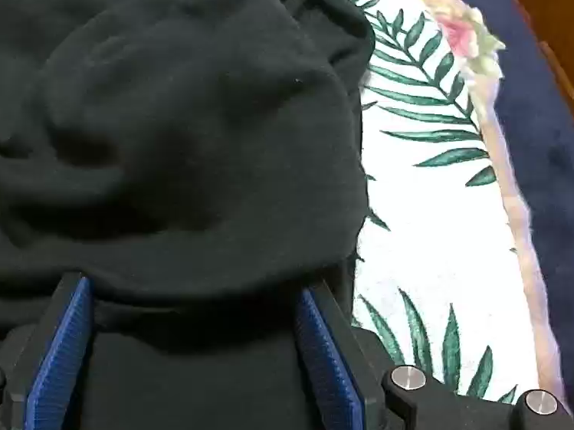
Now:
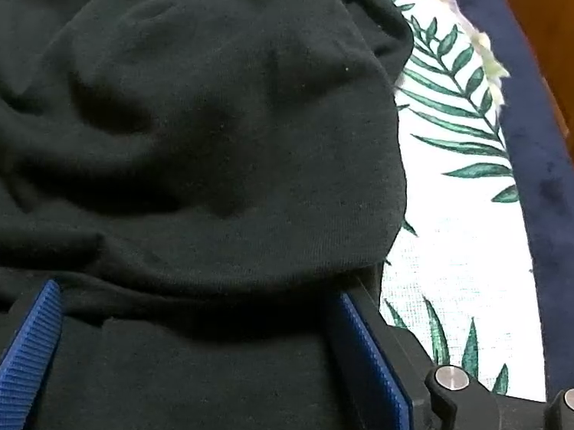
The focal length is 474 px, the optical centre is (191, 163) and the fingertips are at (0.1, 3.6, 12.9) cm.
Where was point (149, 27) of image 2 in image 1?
[110, 66]
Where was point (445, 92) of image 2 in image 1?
[413, 83]
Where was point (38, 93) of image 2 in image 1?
[21, 138]
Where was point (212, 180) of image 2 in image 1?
[180, 200]
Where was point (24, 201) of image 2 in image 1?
[19, 239]
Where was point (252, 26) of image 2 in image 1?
[204, 52]
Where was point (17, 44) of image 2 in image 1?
out of view
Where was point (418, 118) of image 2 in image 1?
[386, 113]
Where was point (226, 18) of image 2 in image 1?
[179, 47]
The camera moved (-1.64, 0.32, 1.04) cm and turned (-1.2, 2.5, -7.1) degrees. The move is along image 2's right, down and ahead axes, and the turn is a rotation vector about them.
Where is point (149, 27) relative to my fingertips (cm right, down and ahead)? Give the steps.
In image 1: (110, 66)
Lens distortion: small
Without the rotation = (110, 66) rotated by (1.2, -2.5, 7.1) degrees = (102, 44)
Disparity in x = 102 - 149 = -47 px
Pixels from centre = 102 - 191 = -89 px
Depth = (focal length * move right - pixels from centre * move ahead) / disparity = (474 * (-1.64) - (-89) * 1.04) / (-47) = (-777.36 - (-92.56)) / (-47) = -684.8 / (-47) = 14.6 cm
Right of the camera = (x - centre x) * depth / focal length = (149 - 191) * 14.6 / 474 = -1.3 cm
Down from the camera = (y - centre y) * depth / focal length = (27 - 163) * 14.6 / 474 = -4.2 cm
Offset = (right, down, depth) - fingertips = (-1.3, -4.2, 14.6) - (0.1, 3.6, 12.9) = (-1.4, -7.8, 1.7) cm
Is that point where the fingertips would close? no
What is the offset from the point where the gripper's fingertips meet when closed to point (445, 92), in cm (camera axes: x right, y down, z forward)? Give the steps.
In image 1: (413, 83)
Lens distortion: too large to triangulate
Depth by eye ≈ 17.9 cm
Right of the camera ≈ 10.8 cm
Down from the camera ≈ -3.0 cm
Offset = (right, down, depth) - fingertips = (10.8, -3.0, 17.9) - (0.1, 3.6, 12.9) = (10.7, -6.6, 5.0) cm
Is that point where the fingertips would close? no
